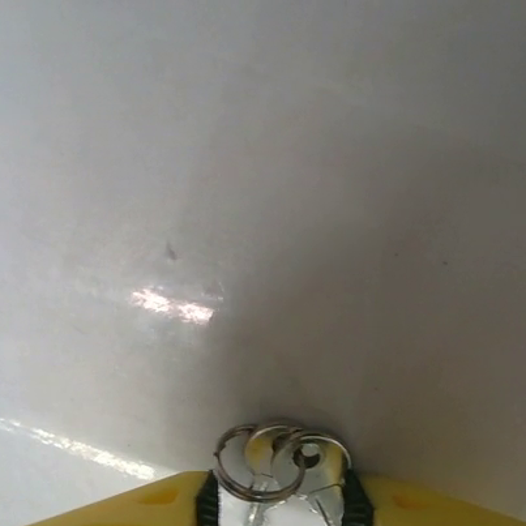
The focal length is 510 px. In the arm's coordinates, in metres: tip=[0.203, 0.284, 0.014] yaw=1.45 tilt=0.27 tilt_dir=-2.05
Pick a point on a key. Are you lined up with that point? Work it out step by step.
Key: at (325, 460)
Where the gripper would land: (285, 496)
Gap right in the image ≈ 0.007 m
Gap up in the image ≈ 0.009 m
Image right, in the arm's axes = (cos(yaw), sin(yaw)) = (cos(1.45), sin(1.45)) = (0.121, 0.993)
Image up, in the arm's axes = (-sin(yaw), cos(yaw)) = (-0.993, 0.121)
Move = gap right × image right + gap up × image up = 0.007 × (0.121, 0.993) + 0.009 × (-0.993, 0.121) = (-0.008, 0.008) m
Target = tip + move = (0.203, 0.284) + (-0.008, 0.008) = (0.195, 0.292) m
Length of the move = √((-0.008)² + 0.008²) = 0.011 m
Lined up (within 0.02 m)? 0.011 < 0.02, so yes
